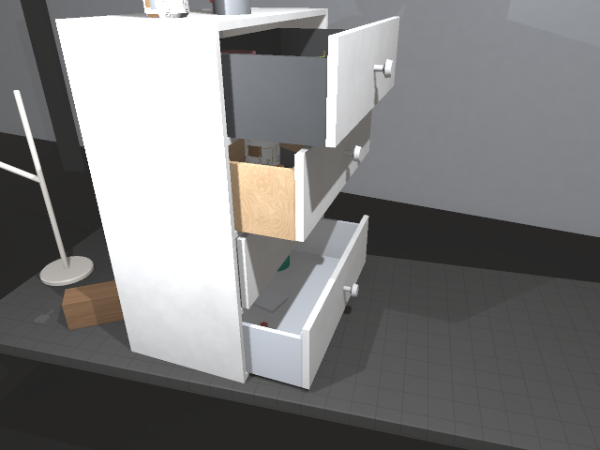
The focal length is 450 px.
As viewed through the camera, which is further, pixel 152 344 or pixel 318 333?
pixel 152 344

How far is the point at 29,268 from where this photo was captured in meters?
2.50

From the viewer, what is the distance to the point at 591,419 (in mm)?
728

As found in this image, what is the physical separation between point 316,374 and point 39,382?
4.775 feet

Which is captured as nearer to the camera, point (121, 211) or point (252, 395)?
point (121, 211)

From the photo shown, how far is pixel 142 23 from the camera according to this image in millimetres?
564

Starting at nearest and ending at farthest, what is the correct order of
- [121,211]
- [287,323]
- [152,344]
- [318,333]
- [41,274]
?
[121,211] → [318,333] → [152,344] → [287,323] → [41,274]

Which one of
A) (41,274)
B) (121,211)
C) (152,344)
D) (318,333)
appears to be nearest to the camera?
(121,211)

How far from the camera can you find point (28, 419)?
161.9 cm

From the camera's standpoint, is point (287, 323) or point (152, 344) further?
point (287, 323)

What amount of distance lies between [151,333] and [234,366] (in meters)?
0.17

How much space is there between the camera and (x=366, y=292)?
3.398 feet

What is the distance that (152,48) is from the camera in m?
0.57

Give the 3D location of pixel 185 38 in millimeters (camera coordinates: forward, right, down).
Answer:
(553, -140, -227)

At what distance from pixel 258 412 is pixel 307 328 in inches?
42.26

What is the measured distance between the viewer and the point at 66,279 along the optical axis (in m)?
1.06

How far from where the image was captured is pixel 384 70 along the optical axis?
0.70 meters

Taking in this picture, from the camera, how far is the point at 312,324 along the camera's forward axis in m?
0.72

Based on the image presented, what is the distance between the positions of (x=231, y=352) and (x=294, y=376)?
0.379 ft

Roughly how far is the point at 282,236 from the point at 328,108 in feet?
0.66

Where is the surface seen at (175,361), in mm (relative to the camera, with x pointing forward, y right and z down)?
(838, -229, 252)

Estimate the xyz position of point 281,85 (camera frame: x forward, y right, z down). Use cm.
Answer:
(55.5, -2.2, -17.0)

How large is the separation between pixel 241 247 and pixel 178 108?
0.22 m
